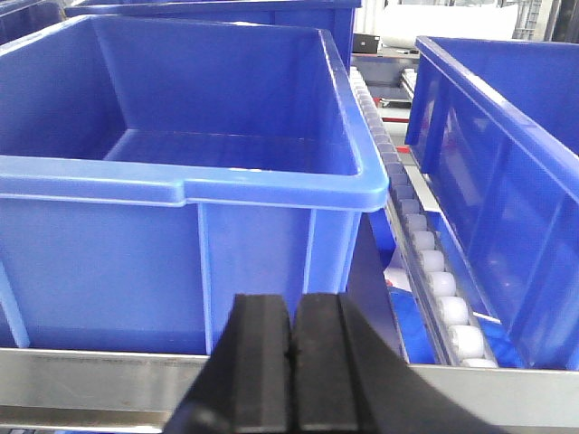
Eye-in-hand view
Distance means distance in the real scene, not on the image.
| Euclidean pixel (123, 127)–pixel (5, 353) | 444mm |
| measured depth of pixel (499, 48) | 666mm |
| viewer distance to pixel (522, 391) | 334mm |
